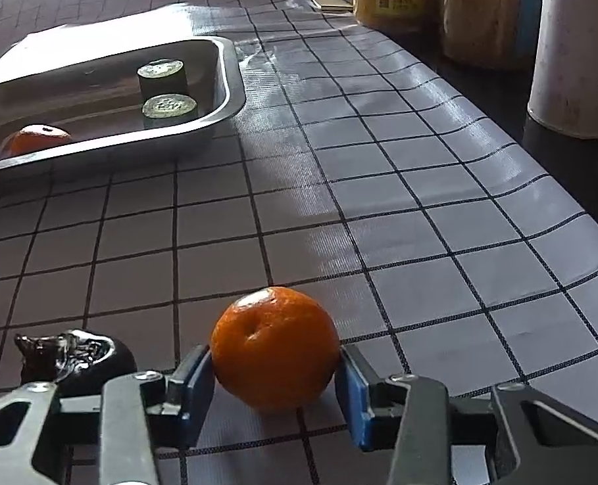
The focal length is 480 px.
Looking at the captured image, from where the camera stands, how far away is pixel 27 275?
0.216 meters

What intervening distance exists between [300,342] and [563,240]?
152mm

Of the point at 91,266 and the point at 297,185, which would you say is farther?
the point at 297,185

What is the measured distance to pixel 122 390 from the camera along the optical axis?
87mm

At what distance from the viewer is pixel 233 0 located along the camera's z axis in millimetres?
585

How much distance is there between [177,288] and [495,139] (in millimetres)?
202

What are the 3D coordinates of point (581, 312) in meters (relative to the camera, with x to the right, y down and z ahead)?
(0.118, 0.029, 0.179)

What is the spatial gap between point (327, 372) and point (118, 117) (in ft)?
0.950

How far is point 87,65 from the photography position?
0.367 metres

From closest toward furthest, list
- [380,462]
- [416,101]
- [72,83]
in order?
[380,462] → [416,101] → [72,83]

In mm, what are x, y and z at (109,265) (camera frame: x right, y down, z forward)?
(-89, 11, 219)

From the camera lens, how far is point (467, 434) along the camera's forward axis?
85 millimetres

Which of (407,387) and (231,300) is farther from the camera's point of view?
(231,300)

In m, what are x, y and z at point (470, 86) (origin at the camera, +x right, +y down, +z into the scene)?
(0.134, -0.120, 0.352)

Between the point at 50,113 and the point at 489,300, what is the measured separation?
35.5 centimetres

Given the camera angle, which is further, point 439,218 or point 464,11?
point 464,11

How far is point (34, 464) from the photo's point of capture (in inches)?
2.33

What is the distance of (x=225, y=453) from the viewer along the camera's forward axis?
14.7 cm

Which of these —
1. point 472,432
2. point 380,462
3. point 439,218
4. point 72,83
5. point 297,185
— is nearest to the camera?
point 472,432

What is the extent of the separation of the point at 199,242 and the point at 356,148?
0.371 ft

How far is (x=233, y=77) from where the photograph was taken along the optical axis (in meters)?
0.304

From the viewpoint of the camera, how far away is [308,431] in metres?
0.152

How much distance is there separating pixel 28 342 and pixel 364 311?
0.126m
